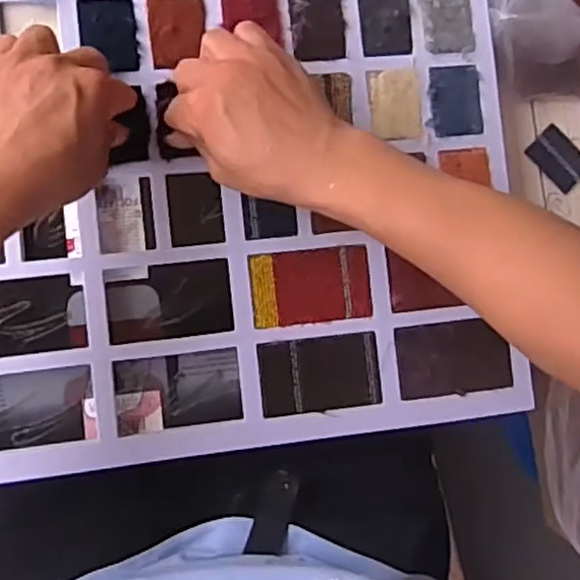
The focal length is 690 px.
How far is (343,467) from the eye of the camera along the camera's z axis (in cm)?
50.5

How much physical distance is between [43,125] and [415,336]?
0.966ft

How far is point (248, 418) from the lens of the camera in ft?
1.660

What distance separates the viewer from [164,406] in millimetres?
508

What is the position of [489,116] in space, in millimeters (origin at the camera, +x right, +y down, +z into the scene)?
(155, -135, 523)

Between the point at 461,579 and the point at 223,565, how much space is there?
83.5 cm

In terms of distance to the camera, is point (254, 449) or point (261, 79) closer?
point (261, 79)

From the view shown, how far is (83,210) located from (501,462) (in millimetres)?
921

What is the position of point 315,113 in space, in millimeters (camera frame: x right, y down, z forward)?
(16, -110, 422)

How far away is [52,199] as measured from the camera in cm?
39.6

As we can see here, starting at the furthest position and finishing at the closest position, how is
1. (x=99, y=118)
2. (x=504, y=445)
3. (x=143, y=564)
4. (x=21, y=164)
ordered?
(x=504, y=445)
(x=143, y=564)
(x=99, y=118)
(x=21, y=164)

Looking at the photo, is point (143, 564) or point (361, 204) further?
point (143, 564)

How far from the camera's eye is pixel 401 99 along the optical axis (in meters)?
0.516

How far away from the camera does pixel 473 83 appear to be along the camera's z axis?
52.3 cm

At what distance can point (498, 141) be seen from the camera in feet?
1.727

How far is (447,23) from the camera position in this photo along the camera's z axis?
0.517 m

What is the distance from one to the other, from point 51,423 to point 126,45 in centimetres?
27.6

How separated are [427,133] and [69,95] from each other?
26.5 cm

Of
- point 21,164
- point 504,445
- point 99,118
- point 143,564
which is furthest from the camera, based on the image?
point 504,445

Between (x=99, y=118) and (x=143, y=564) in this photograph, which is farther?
(x=143, y=564)

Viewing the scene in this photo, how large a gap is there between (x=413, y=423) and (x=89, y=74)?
1.077 feet

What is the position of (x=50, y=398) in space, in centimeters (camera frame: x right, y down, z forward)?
(-17.0, 7.7, 49.7)

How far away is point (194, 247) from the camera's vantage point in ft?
1.656
